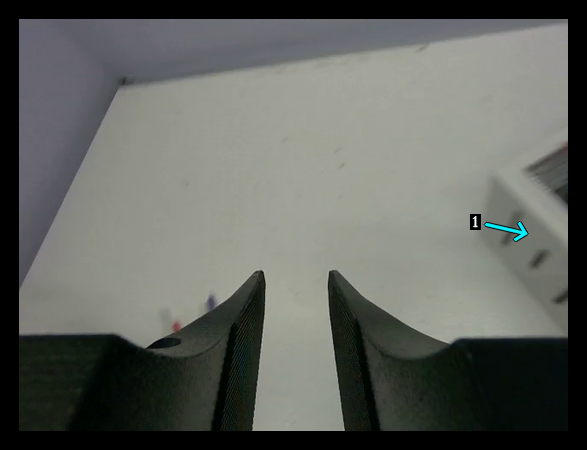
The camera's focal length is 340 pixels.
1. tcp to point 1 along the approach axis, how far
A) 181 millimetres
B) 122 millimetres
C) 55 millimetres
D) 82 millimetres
D
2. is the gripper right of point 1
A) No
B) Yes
A
